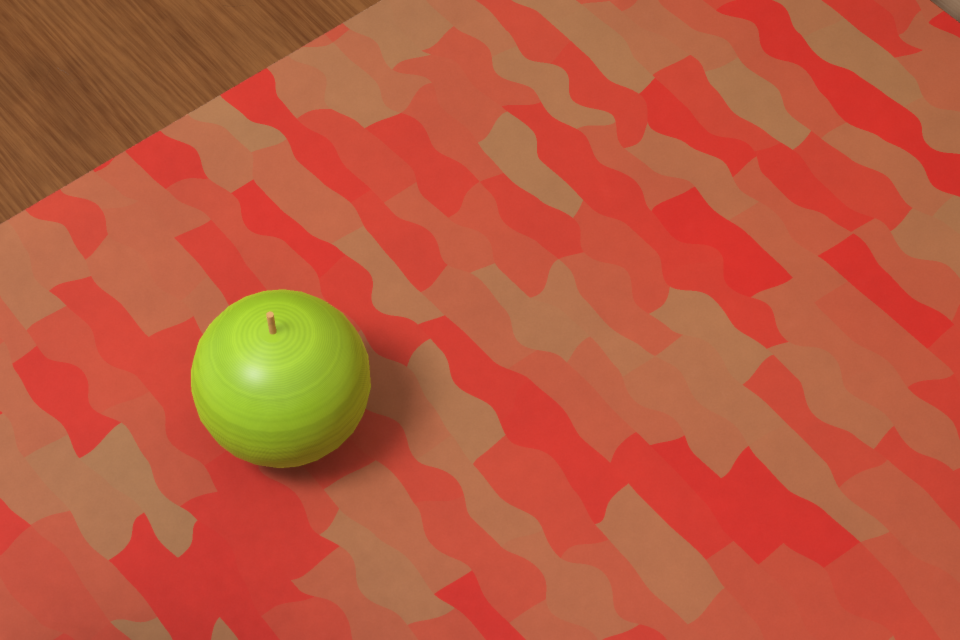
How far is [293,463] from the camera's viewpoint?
0.72 meters

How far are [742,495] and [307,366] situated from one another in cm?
16.2

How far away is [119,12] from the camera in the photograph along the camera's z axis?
6.644 feet

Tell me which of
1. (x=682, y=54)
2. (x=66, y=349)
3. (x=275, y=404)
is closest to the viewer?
(x=275, y=404)

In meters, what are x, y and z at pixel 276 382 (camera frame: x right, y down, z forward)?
(-0.069, 0.021, 0.697)

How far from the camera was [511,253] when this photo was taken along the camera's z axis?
79.4 cm

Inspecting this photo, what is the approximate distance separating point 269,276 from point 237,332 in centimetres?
8.7

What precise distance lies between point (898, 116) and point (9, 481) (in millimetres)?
378

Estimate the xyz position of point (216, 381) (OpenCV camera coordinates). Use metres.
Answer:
(-0.090, 0.021, 0.703)

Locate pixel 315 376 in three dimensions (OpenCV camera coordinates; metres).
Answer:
(-0.056, 0.019, 0.700)

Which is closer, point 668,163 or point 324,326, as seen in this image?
point 324,326

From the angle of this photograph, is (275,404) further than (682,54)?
No

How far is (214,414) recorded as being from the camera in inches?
27.82

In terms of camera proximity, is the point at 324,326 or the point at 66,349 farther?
the point at 66,349

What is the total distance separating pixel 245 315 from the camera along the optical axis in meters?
0.71

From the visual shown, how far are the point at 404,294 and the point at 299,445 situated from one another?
9.9 cm

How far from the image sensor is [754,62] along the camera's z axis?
0.85m

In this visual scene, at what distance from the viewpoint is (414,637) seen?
700 millimetres

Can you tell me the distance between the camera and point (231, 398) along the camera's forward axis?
0.70 metres

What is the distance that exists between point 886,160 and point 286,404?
273mm

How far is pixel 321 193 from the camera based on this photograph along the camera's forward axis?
0.81 m

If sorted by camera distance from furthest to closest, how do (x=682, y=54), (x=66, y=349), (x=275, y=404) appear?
(x=682, y=54) > (x=66, y=349) > (x=275, y=404)

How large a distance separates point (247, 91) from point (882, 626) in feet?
1.11
